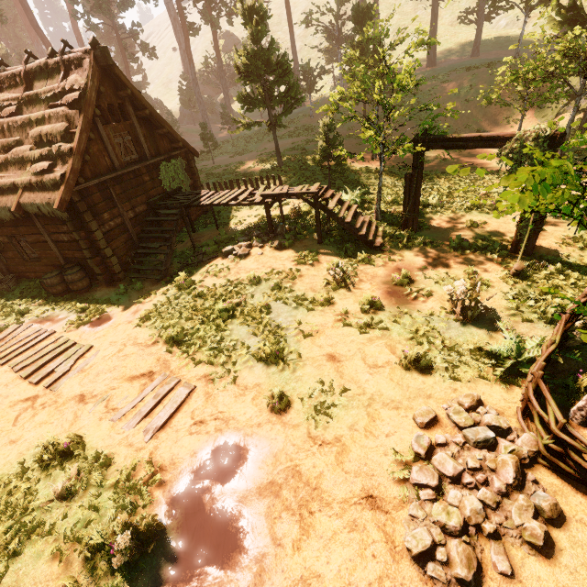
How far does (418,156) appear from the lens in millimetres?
9938

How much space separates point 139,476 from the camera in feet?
17.0

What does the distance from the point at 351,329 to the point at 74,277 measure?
35.3ft

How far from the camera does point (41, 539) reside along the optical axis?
4547 millimetres

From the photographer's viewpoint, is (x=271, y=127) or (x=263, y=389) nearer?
(x=263, y=389)

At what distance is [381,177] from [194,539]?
39.1 ft

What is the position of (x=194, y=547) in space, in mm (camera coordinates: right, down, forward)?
(-1468, 3777, 4371)

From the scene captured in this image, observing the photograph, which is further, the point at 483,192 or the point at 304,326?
the point at 483,192

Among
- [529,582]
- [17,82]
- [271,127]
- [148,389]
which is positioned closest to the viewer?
[529,582]

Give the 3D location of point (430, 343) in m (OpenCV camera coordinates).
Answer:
(3.24, 1.18, 6.93)

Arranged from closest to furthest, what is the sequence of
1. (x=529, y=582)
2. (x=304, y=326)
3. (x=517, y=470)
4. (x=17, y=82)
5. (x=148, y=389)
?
(x=529, y=582) < (x=517, y=470) < (x=148, y=389) < (x=304, y=326) < (x=17, y=82)

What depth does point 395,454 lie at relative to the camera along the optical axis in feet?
16.3

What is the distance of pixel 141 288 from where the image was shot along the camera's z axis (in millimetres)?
11336

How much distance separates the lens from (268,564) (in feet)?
13.4

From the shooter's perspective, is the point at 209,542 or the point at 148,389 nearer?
the point at 209,542

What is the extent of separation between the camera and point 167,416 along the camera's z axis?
243 inches

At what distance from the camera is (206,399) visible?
21.3ft

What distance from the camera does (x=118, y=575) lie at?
416 cm

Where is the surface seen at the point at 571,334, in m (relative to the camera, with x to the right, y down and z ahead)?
(6.29, 0.92, 6.64)

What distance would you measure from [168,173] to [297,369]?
13089 mm

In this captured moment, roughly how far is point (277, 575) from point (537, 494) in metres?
3.82

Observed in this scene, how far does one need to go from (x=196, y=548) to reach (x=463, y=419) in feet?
15.6

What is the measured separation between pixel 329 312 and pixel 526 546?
575cm
